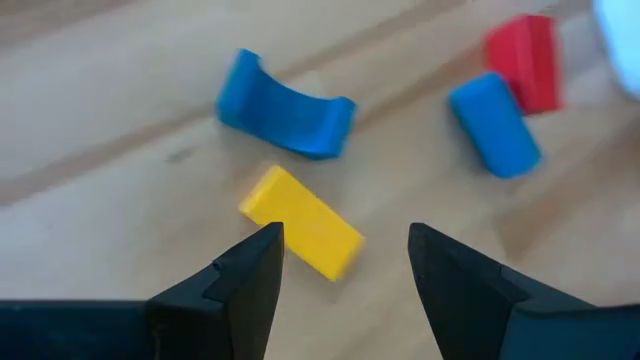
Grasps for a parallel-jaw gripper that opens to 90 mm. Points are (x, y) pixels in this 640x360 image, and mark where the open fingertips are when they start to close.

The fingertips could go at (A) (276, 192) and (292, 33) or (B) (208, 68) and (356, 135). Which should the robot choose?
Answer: B

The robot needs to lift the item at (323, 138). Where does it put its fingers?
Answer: [[223, 52], [335, 173]]

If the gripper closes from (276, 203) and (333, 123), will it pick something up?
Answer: No

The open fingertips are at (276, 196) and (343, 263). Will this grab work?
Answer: No

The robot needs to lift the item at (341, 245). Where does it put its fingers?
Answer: [[270, 262], [329, 185]]

